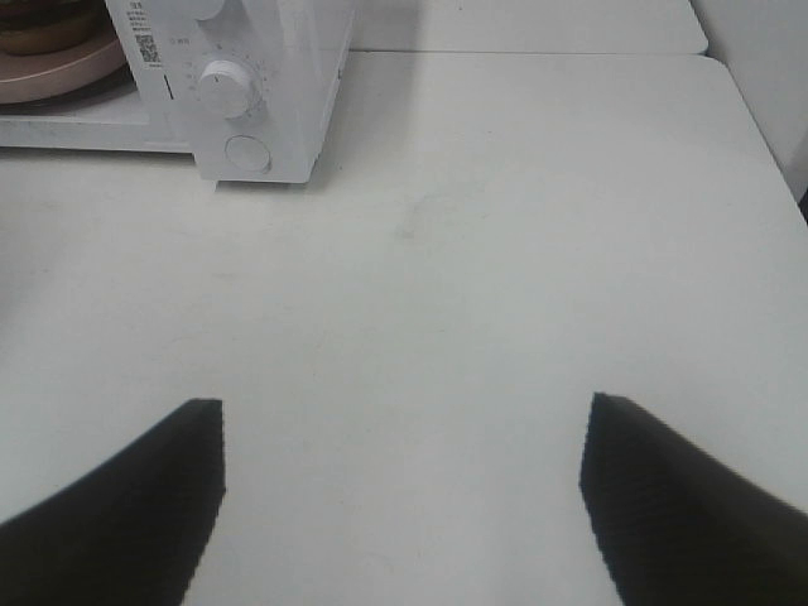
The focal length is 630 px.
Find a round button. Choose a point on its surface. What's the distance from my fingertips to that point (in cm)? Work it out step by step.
Where the fingertips would meet: pixel (405, 442), depth: about 12.0 cm
Round button: pixel (248, 154), depth: about 51.1 cm
Forward = object depth - fingertip depth = 51.1 - 12.0 = 39.1 cm
Right of the fingertips: about -12.7 cm
Down from the fingertips: about -13.1 cm
Distance = sqrt(forward^2 + right^2 + down^2) = sqrt(39.1^2 + (-12.7)^2 + (-13.1)^2) = 43.1 cm
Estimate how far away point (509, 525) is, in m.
0.357
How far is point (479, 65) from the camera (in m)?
0.677
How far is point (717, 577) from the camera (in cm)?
7.6
